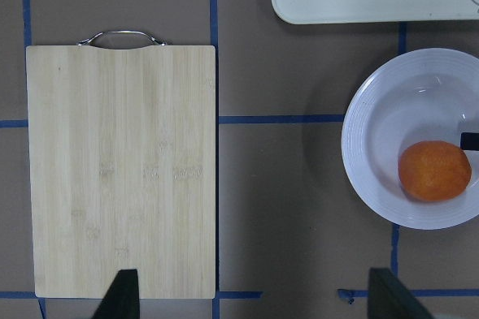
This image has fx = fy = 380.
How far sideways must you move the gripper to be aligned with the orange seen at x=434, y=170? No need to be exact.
right: 23cm
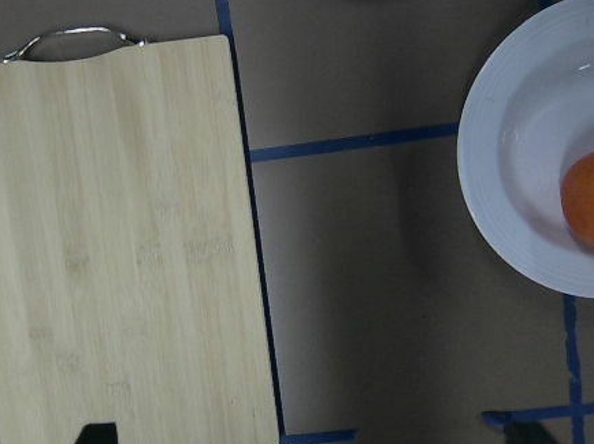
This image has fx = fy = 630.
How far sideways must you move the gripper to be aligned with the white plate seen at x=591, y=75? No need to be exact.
right: 24cm
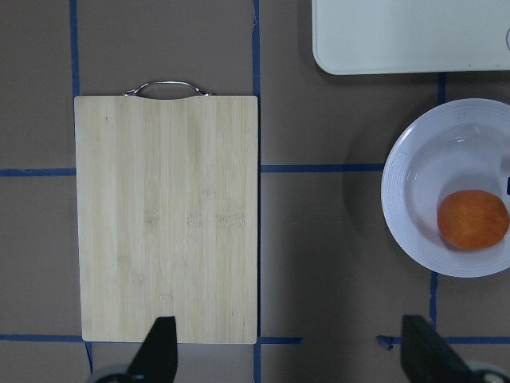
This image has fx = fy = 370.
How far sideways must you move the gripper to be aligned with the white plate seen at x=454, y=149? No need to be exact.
right: 24cm
